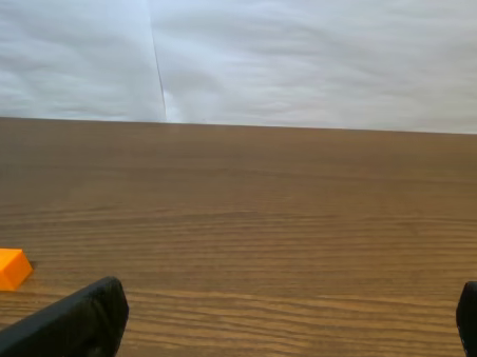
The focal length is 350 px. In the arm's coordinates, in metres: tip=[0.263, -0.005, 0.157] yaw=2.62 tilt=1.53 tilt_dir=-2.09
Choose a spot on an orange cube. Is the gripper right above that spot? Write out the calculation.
Orange cube: at (1, 268)
Spot straight below the gripper: below the image
Offset right in the image: about -0.248 m
Offset up in the image: about 0.144 m
Image right, in the arm's axes = (cos(yaw), sin(yaw)) = (cos(2.62), sin(2.62)) = (-0.867, 0.498)
Image up, in the arm's axes = (-sin(yaw), cos(yaw)) = (-0.498, -0.867)
Move = offset right * image right + offset up * image up = -0.248 * (-0.867, 0.498) + 0.144 * (-0.498, -0.867) = (0.143, -0.248) m
Goal = tip + move = (0.263, -0.005) + (0.143, -0.248) = (0.406, -0.253) m
Distance to move = sqrt(0.143^2 + (-0.248)^2) = 0.286 m
Lined up (within 0.02 m)? 0.286 >= 0.02, so no
